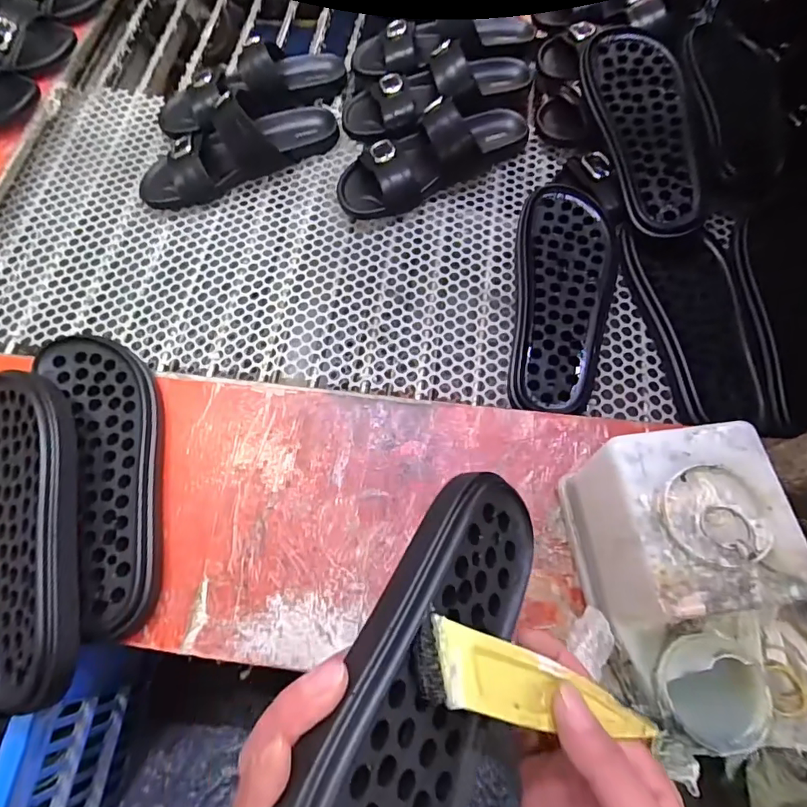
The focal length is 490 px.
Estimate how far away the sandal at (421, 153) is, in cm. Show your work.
Opposite edges: (340, 204), (515, 111)
Real span ~ 23.7 cm
Apparent span = sqrt((515 - 340)**2 + (204 - 111)**2) = 198 px
Distance from the camera = focal length * real span / apparent span = 490 * 23.7 / 198 = 58.7 cm
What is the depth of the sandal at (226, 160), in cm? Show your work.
Opposite edges: (139, 193), (330, 110)
Real span ~ 25.8 cm
Apparent span = sqrt((330 - 139)**2 + (193 - 110)**2) = 208 px
Distance from the camera = focal length * real span / apparent span = 490 * 25.8 / 208 = 60.8 cm
